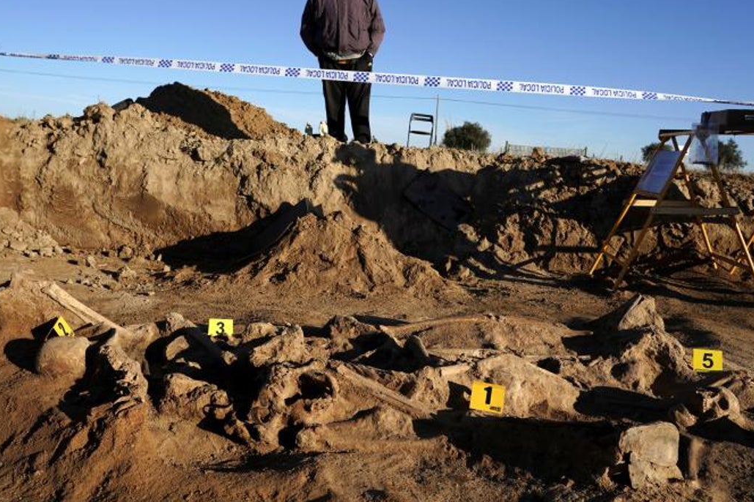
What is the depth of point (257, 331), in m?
4.844
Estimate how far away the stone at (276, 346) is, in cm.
429.3
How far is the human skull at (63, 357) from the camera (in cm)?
398.2
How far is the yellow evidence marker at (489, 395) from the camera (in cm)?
399.0
